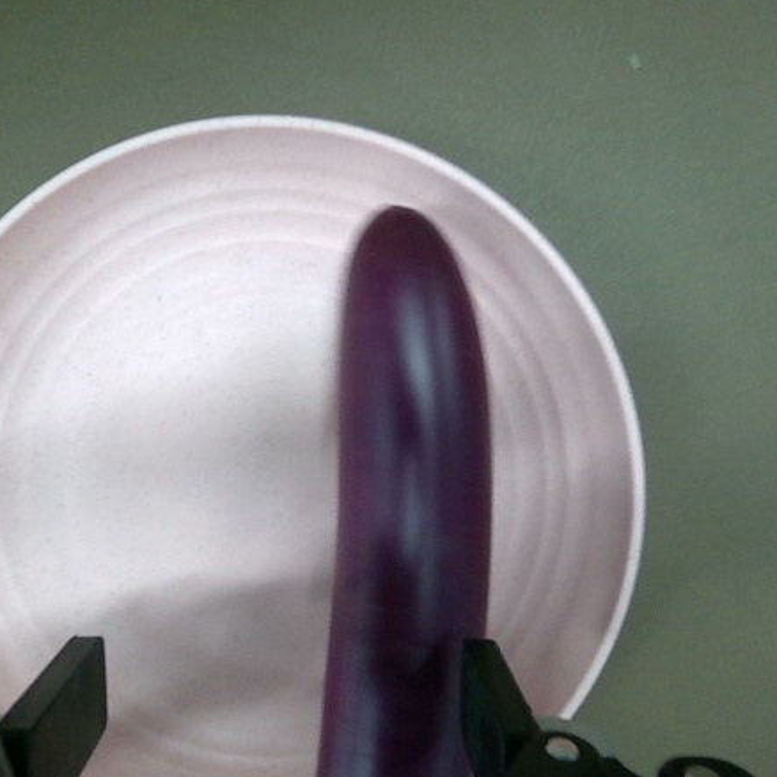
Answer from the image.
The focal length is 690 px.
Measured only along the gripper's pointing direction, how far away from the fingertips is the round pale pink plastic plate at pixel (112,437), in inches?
1.4 in
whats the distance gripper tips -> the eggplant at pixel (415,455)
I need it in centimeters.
5.9 cm
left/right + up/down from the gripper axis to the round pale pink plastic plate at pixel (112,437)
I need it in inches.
left 2.0 in, up 1.9 in
